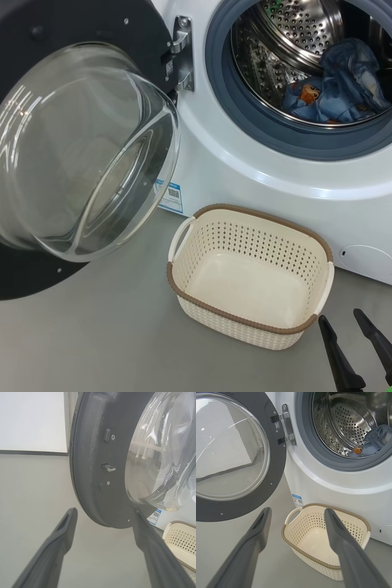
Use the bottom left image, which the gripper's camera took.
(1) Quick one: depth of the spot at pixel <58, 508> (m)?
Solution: 0.745 m
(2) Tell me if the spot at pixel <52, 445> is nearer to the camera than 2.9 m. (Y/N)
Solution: Y
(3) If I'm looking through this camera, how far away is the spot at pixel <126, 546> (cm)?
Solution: 59.5 cm
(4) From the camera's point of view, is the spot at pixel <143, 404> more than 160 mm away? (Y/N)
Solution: Y
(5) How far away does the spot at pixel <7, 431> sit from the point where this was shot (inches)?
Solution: 46.9 in
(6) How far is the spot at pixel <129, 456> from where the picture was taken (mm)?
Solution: 251 mm
